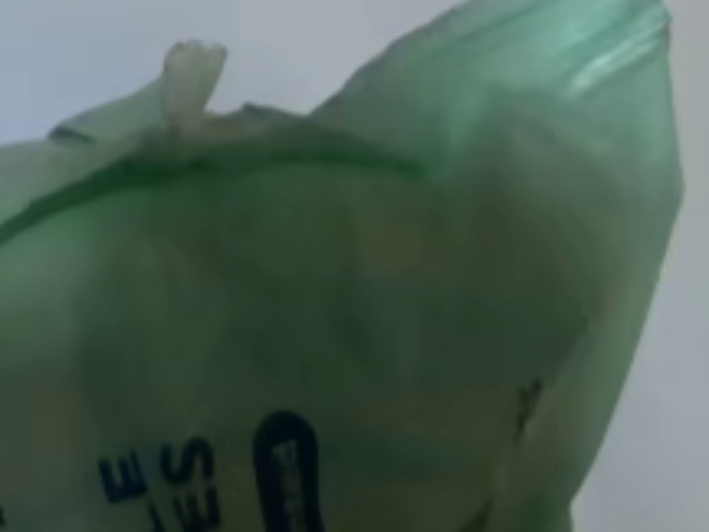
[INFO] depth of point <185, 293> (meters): 0.07
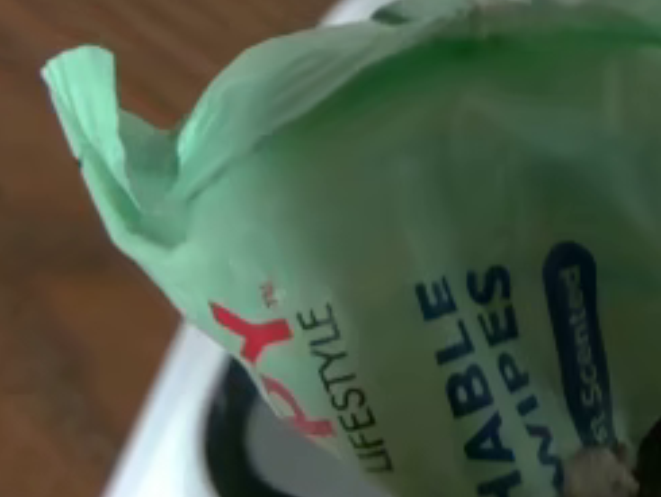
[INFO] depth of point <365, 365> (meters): 0.07
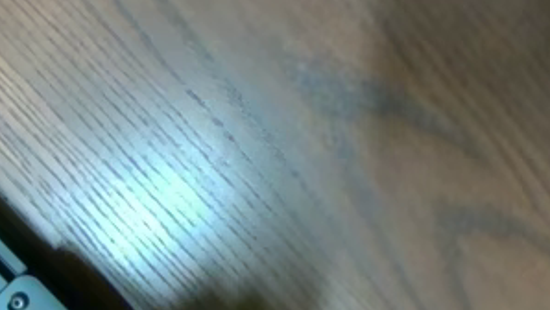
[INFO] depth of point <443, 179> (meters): 0.31
